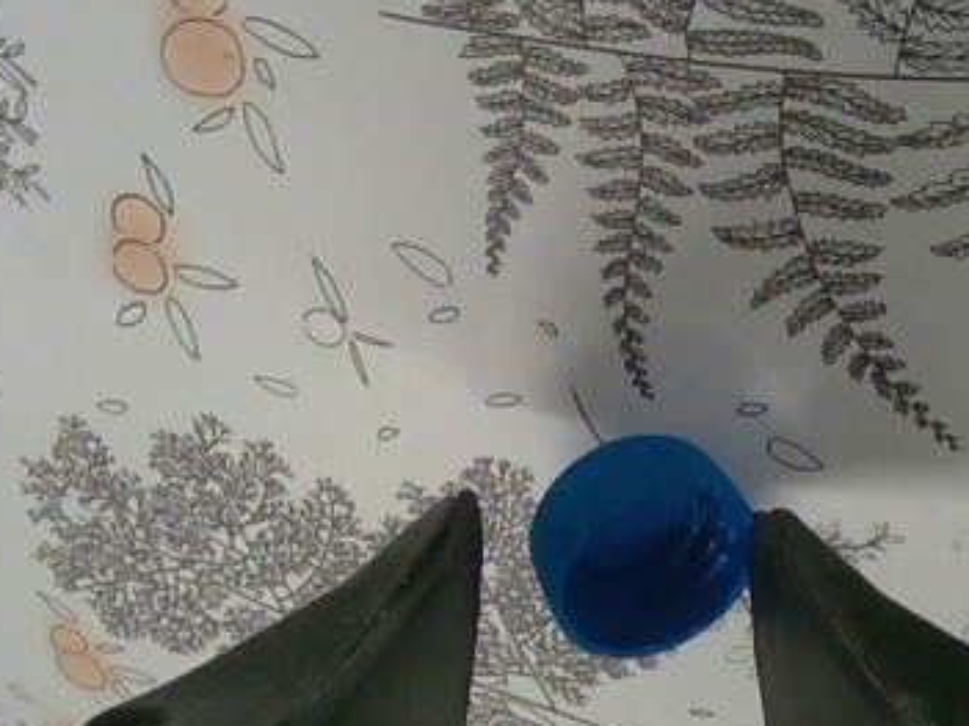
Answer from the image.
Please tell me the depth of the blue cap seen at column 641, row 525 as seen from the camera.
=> It's 14.7 centimeters away.
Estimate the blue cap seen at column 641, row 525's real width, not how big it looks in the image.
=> Close to 3.0 centimeters.
